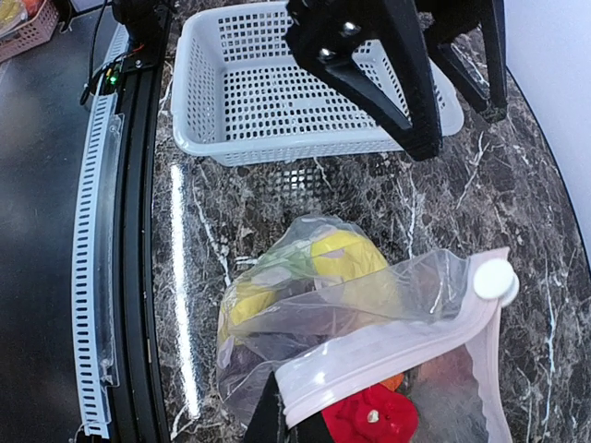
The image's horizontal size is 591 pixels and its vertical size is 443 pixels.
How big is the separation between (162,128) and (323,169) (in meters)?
0.25

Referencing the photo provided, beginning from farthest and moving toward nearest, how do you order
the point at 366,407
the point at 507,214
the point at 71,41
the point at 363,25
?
the point at 71,41 → the point at 507,214 → the point at 366,407 → the point at 363,25

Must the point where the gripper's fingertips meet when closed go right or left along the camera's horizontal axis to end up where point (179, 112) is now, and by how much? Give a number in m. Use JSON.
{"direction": "left", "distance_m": 0.119}

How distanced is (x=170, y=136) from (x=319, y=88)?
0.789 feet

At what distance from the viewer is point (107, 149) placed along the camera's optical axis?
0.43 m

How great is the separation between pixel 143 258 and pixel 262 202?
17.4cm

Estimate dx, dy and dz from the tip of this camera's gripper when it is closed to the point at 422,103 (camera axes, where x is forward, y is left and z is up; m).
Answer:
(0.015, -0.052, 0.098)

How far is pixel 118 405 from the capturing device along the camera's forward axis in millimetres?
315

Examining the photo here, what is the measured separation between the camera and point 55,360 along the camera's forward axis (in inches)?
12.81

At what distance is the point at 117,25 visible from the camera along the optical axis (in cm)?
53.2

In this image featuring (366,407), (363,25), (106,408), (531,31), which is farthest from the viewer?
(531,31)

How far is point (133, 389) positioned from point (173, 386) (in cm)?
5.6

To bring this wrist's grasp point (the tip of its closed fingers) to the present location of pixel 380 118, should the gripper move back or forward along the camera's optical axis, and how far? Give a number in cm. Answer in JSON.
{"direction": "forward", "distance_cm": 3.7}

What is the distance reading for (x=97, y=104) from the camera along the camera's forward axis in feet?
1.50

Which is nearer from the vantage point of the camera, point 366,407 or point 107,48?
point 366,407

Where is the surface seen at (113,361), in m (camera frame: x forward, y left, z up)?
(0.331, 0.218, -0.175)

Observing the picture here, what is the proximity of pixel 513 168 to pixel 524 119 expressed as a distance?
0.14 meters

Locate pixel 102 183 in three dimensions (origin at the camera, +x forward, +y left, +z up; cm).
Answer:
(40.9, 27.1, 5.7)

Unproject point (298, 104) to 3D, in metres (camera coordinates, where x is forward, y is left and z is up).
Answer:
(0.451, -0.018, 0.176)

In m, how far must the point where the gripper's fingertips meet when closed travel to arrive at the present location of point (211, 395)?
0.29

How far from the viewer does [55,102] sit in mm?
459

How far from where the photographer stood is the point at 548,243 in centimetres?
39.6

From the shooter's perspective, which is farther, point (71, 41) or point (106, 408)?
point (71, 41)

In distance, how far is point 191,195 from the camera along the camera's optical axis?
0.41m

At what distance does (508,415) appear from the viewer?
0.32 meters

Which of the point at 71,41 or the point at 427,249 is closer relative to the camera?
the point at 427,249

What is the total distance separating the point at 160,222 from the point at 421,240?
34.6cm
